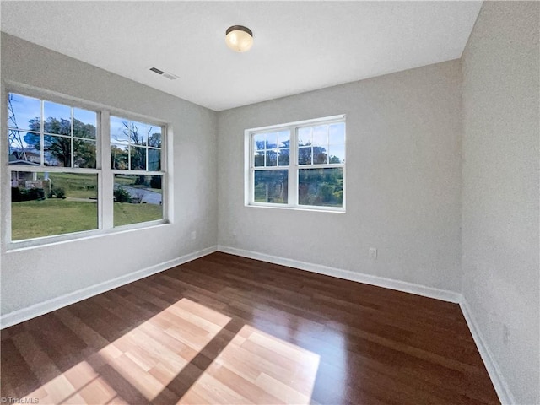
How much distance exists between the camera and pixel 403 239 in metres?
2.76

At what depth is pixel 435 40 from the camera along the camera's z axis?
2.13m

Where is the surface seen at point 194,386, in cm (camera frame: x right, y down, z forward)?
(-48, 117, 146)

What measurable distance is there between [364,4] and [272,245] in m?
3.08

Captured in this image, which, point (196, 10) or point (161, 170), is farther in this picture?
point (161, 170)

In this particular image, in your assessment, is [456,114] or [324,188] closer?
[456,114]

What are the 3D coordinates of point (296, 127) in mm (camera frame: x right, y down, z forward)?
(418, -1176, 3631)

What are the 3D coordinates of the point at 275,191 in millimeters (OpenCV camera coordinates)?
(93, -192, 3895)

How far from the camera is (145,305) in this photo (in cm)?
244

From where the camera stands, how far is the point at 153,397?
1383 millimetres

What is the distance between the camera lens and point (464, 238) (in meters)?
2.34

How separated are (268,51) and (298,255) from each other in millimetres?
2673

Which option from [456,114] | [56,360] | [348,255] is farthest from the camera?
[348,255]

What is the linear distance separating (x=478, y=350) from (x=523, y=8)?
2231 mm

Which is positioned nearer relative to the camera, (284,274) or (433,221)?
(433,221)

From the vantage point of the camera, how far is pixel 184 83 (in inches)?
120

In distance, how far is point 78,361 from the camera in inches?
65.0

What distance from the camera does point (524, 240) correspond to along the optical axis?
47.4 inches

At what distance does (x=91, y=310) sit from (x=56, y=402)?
3.67ft

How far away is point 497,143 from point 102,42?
336 centimetres

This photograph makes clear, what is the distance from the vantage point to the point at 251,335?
1.96m

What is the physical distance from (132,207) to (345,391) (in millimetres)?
3149

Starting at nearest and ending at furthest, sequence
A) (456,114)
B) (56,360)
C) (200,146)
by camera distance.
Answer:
(56,360)
(456,114)
(200,146)
